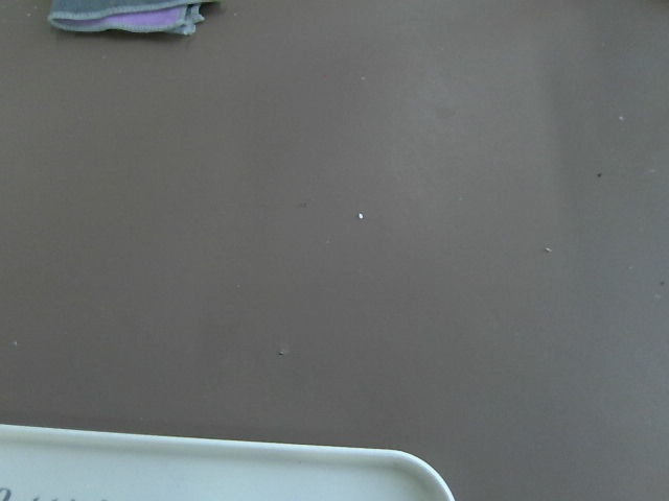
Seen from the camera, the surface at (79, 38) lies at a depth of 14.6 inches.
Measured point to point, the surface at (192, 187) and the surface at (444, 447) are 8.8 inches apart.
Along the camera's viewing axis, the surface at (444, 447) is 10.3 inches out.
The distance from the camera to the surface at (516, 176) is 11.9 inches.
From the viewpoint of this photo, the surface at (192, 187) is 12.8 inches away.
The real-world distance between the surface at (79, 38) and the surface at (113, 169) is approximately 4.8 inches.
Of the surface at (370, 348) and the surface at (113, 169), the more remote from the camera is the surface at (113, 169).
